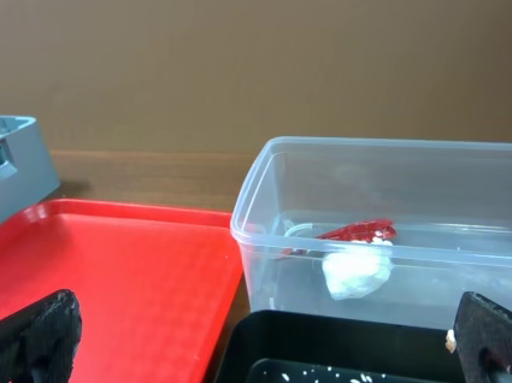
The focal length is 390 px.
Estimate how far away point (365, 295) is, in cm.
26.7
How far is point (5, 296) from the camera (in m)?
0.36
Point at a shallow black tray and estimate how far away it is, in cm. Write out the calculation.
Pixel: (290, 343)
Edges: (228, 347), (443, 347)
Size in pixels = 443 − 228 = 215 px
Real size ≈ 14.6 cm
Distance from the camera = focal length × real size / size in pixels = 390 × 14.6 / 215 = 26.5 cm
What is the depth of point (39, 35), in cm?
61.4
